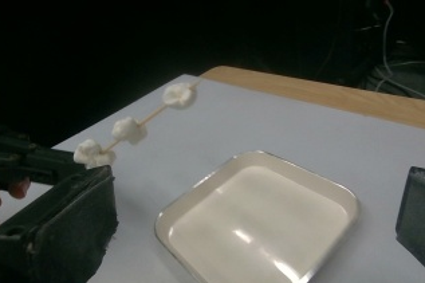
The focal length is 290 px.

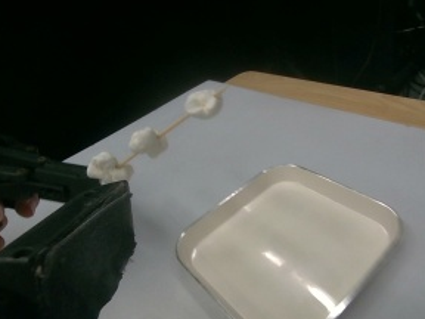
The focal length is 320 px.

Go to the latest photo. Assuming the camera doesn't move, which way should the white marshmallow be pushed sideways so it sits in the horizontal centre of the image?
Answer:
right
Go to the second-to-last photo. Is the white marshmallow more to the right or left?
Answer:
left
